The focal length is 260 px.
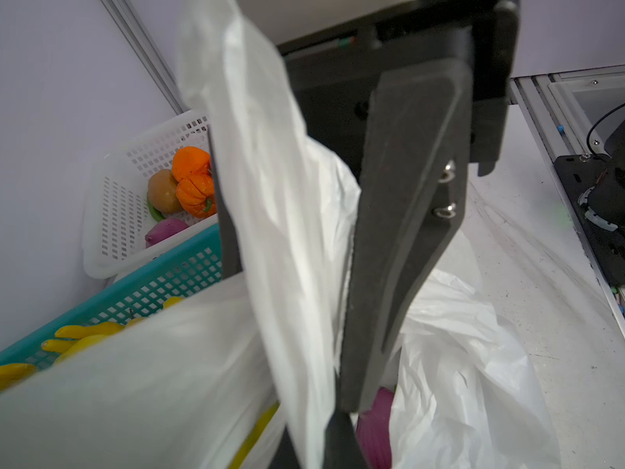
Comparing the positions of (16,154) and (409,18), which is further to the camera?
(16,154)

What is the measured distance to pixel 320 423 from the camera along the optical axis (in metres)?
0.068

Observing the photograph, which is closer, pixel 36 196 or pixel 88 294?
pixel 36 196

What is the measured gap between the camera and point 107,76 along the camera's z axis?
48.7 cm

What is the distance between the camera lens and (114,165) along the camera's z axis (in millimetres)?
476

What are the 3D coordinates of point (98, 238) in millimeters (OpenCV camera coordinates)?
(-298, 5, 378)

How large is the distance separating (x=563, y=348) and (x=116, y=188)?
2.199 feet

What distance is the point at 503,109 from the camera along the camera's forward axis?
0.236 feet

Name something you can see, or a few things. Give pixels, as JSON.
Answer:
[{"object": "purple toy vegetable", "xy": [375, 426]}]

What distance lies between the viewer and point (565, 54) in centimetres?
47.5

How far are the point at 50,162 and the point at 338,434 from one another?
0.542 meters

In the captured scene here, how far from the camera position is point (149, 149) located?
49.0 cm

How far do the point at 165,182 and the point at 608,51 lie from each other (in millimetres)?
836

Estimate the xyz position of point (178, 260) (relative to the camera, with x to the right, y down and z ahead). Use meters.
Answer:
(-0.165, 0.029, 0.332)

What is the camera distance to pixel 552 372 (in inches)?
10.87

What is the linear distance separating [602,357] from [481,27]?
0.385 metres

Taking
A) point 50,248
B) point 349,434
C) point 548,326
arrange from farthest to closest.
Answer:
1. point 50,248
2. point 548,326
3. point 349,434

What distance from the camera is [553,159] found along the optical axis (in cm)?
41.3
